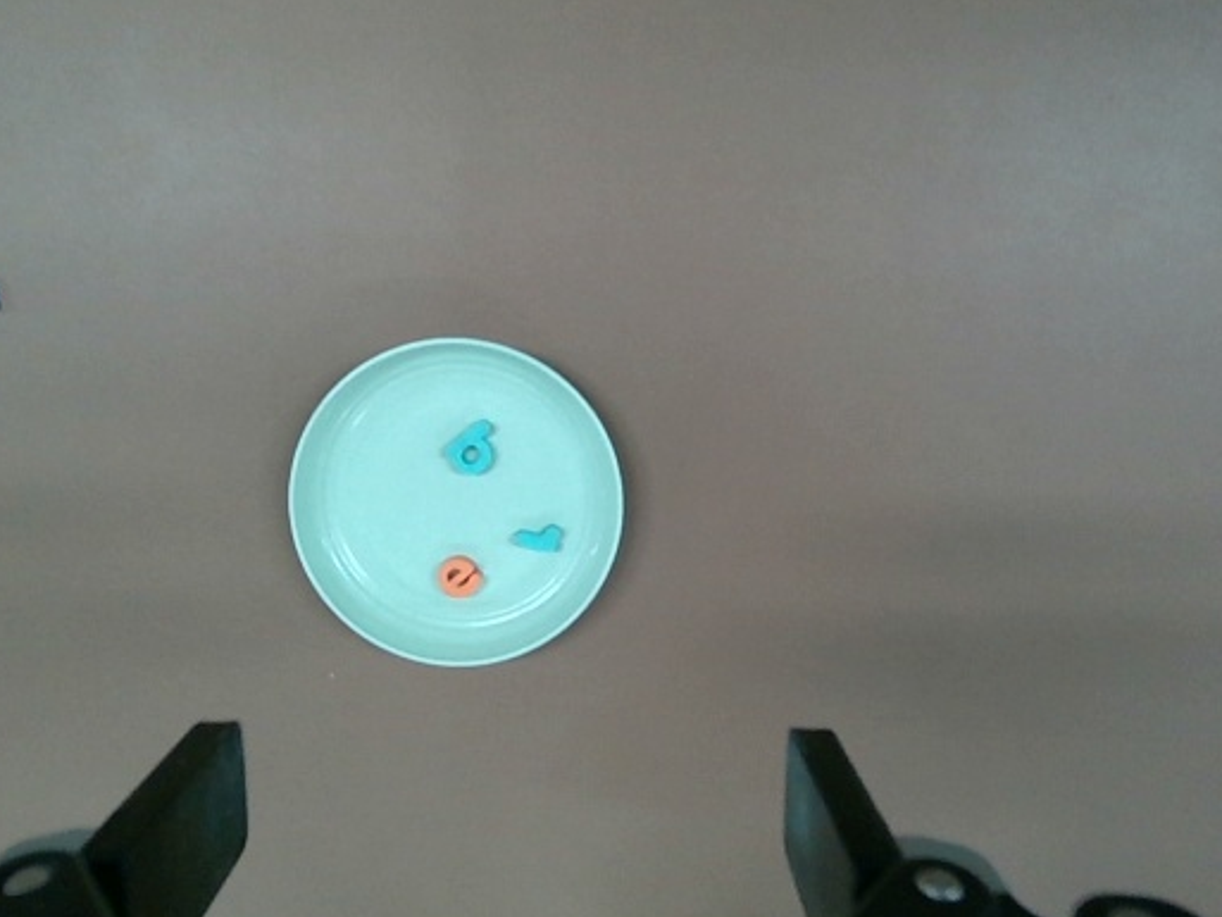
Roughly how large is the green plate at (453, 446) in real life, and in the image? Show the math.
Real size ≈ 19.9 cm
Edge pixels: (289, 502), (622, 502)
Apparent size = 622 - 289 = 333 px
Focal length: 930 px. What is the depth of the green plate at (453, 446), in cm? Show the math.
Distance from the camera = focal length * real size / apparent size = 930 * 19.9 / 333 = 55.6 cm
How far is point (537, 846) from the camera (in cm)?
60.0
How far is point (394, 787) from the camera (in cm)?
59.8
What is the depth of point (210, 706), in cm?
59.4
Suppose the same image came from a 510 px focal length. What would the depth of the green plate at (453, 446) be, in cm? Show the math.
Distance from the camera = focal length * real size / apparent size = 510 * 19.9 / 333 = 30.5 cm
